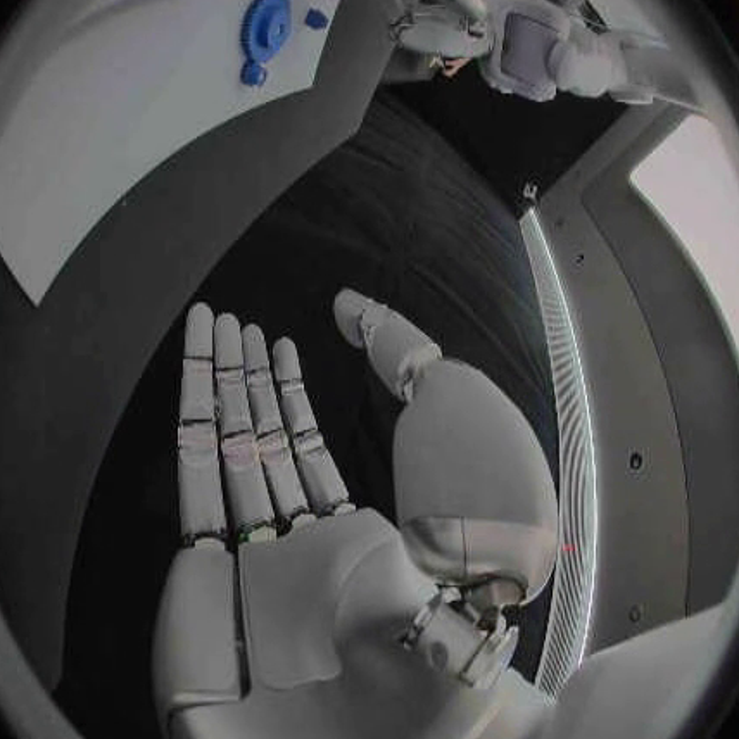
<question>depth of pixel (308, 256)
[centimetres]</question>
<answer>74.9</answer>
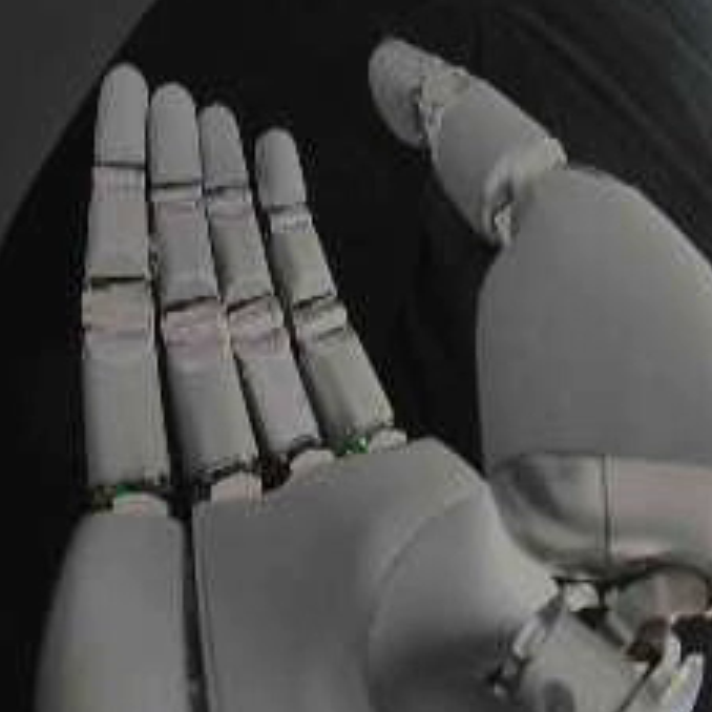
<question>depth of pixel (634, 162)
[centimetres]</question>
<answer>85.6</answer>
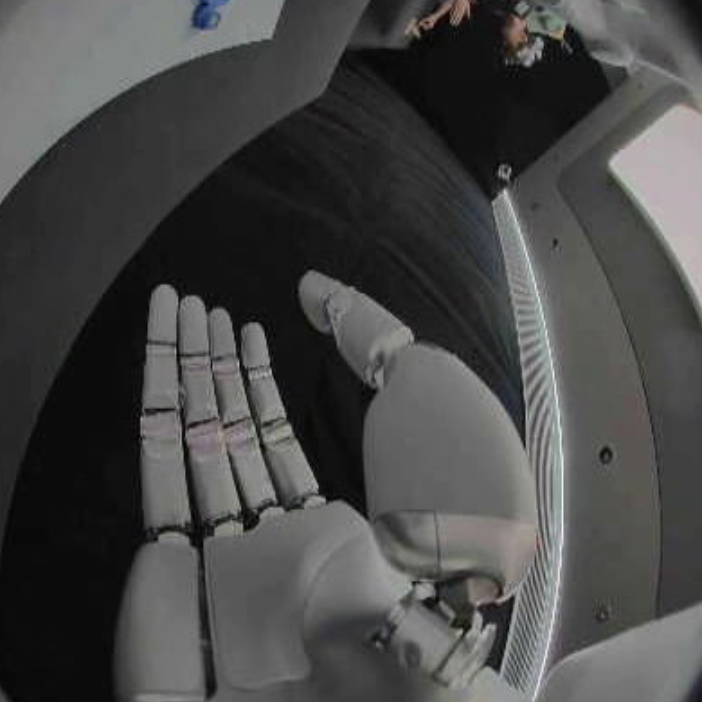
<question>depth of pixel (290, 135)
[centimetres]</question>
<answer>89.7</answer>
